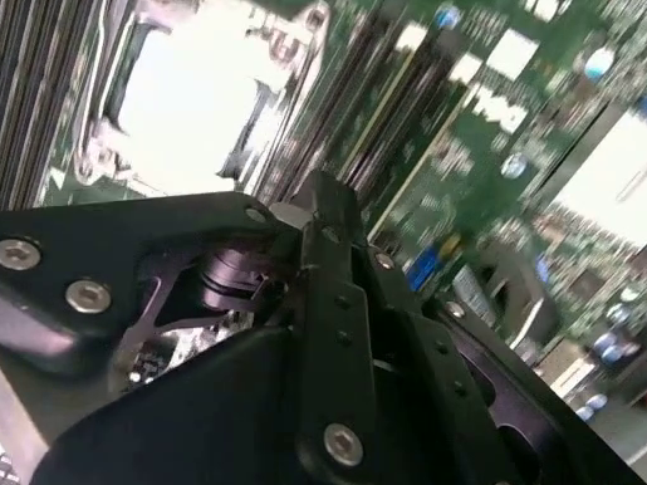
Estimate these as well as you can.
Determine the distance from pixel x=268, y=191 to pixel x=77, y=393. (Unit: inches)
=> Somewhere around 5.5 inches.
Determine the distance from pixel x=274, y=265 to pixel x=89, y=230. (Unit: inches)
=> Somewhere around 1.8 inches.
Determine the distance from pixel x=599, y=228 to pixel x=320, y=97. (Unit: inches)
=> Somewhere around 4.7 inches.
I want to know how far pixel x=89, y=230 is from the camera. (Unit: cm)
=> I'd say 8.3 centimetres.
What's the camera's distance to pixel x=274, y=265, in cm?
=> The depth is 11.8 centimetres.
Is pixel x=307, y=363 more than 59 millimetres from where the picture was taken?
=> yes
